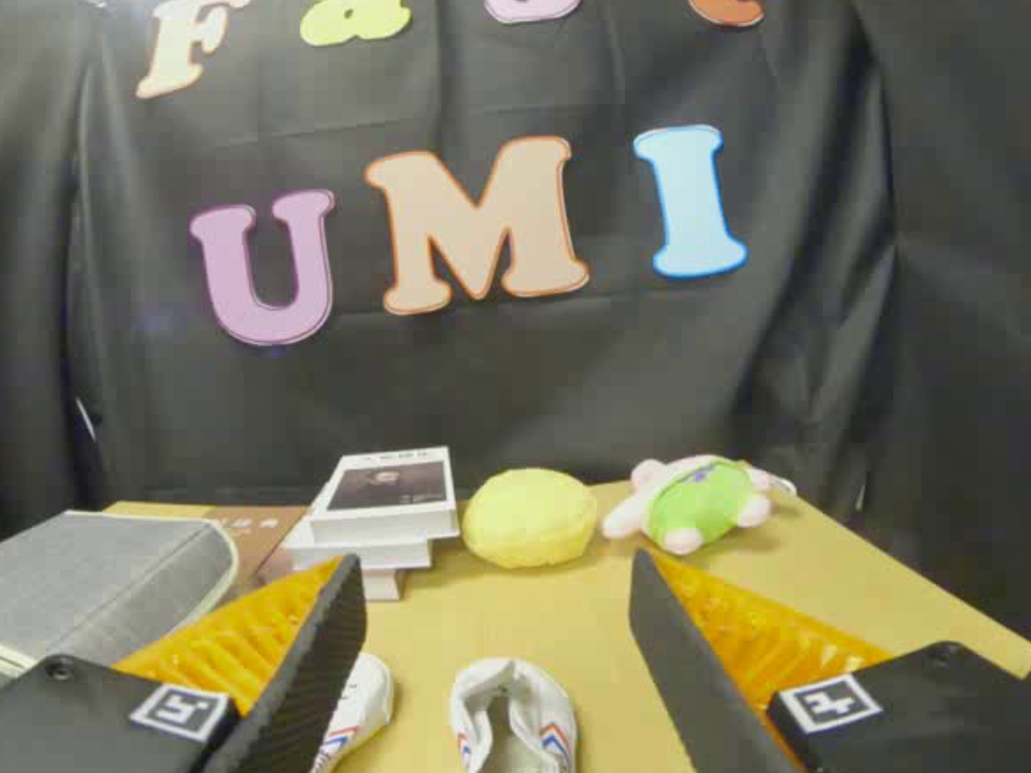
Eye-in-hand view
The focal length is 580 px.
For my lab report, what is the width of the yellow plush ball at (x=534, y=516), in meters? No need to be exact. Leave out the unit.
0.16

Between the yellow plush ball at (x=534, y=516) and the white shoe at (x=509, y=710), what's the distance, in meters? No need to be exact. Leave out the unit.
0.32

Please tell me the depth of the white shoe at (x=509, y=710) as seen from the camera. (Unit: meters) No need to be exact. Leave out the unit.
0.35

